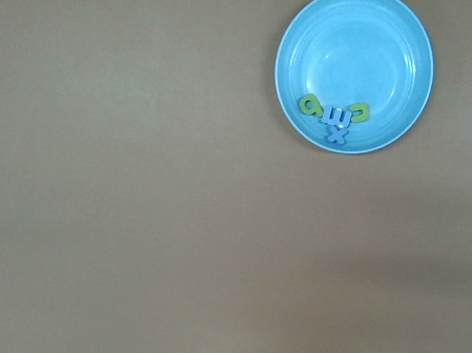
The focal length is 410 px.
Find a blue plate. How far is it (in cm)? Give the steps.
Position in the image: (356, 48)
Edges: (275, 70), (432, 70)
Size in pixels = 432 - 275 = 157 px
Actual size ≈ 19.8 cm
Depth = focal length × actual size / size in pixels = 410 × 19.8 / 157 = 51.7 cm
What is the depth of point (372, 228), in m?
0.58
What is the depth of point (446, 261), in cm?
59.2
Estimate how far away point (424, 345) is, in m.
0.62
